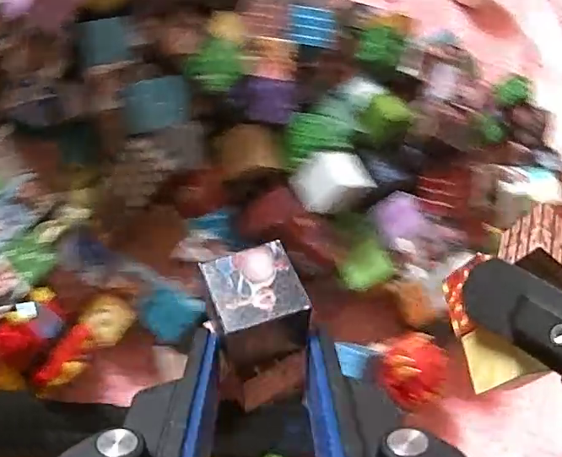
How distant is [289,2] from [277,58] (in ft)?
0.15

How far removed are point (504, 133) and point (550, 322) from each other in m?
0.27

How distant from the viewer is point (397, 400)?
22.6cm

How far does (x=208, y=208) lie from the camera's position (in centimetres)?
21.9

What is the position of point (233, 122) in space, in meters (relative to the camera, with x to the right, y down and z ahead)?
(-0.021, -0.048, 0.231)

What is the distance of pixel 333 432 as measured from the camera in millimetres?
85

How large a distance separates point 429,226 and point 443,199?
1.7 cm

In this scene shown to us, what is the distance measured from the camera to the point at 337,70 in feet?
0.91

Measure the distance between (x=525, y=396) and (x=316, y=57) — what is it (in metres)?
0.22

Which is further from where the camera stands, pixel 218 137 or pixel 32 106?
pixel 218 137

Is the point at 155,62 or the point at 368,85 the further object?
the point at 368,85

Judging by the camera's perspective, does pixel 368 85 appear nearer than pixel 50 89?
No

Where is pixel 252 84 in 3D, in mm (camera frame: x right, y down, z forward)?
(-12, -64, 225)

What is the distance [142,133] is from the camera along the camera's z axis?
20.2 cm

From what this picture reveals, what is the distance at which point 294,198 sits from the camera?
23.5 cm

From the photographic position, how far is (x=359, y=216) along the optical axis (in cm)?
25.3

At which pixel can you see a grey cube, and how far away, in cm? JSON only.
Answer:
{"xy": [257, 309], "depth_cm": 11.5}

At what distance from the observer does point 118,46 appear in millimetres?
210
